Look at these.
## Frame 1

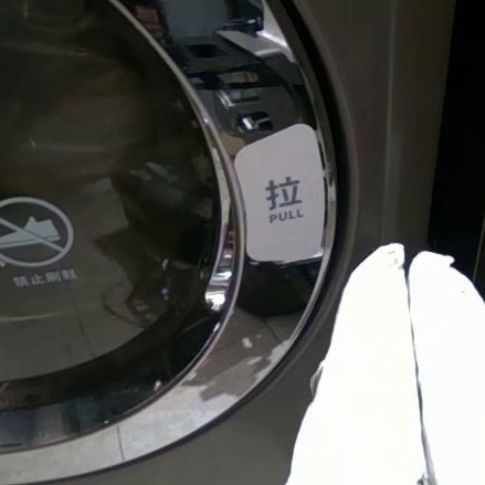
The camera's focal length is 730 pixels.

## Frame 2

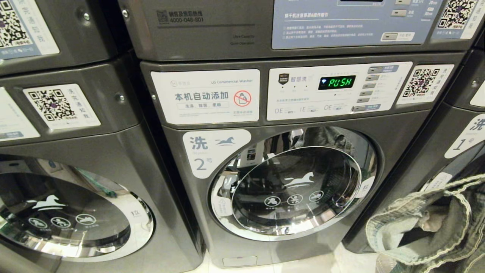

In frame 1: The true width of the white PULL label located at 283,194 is 50 millimeters.
